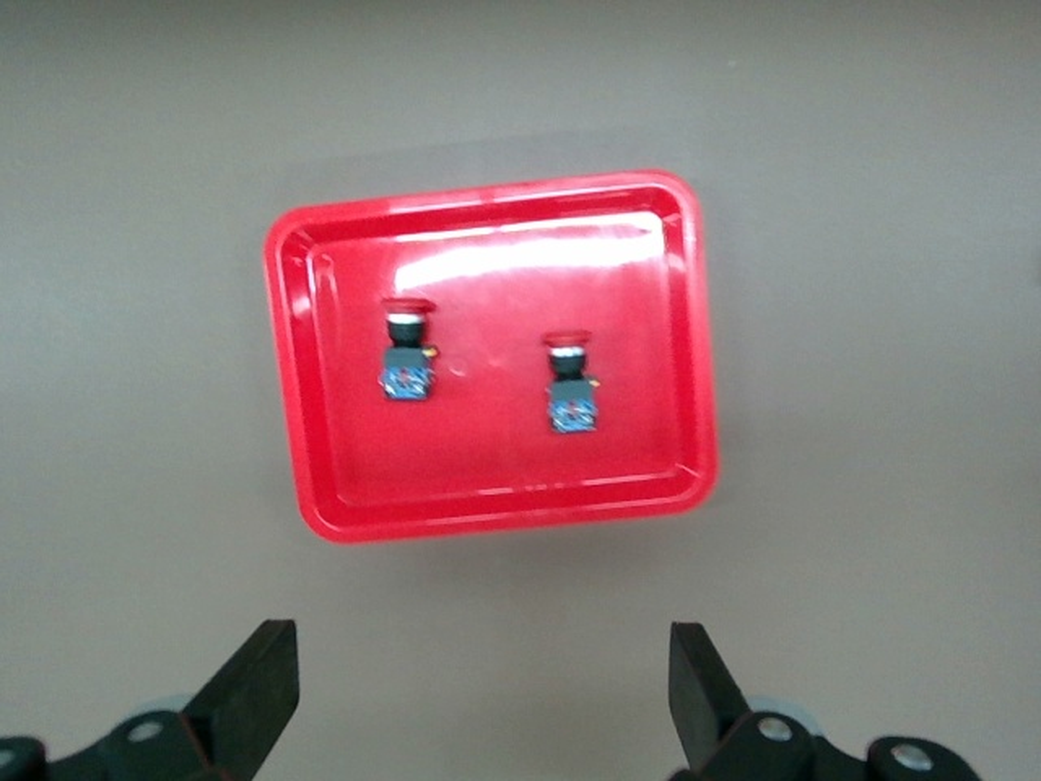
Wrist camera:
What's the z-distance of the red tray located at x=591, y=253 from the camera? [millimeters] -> around 500 millimetres
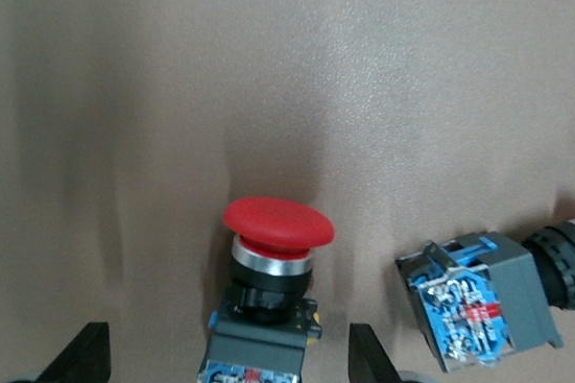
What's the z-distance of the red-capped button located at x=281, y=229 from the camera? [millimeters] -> around 128 millimetres
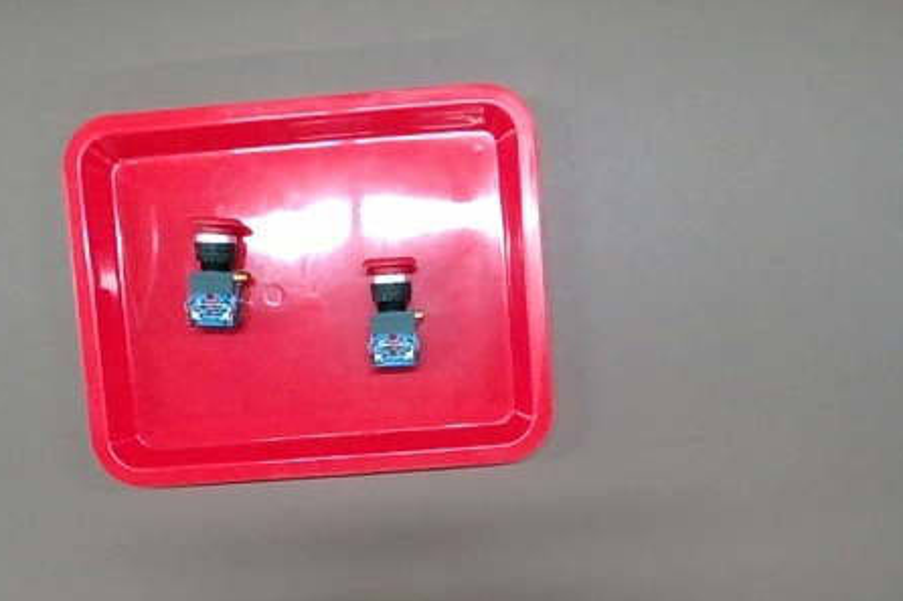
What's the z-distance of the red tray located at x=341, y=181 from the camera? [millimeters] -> around 572 millimetres
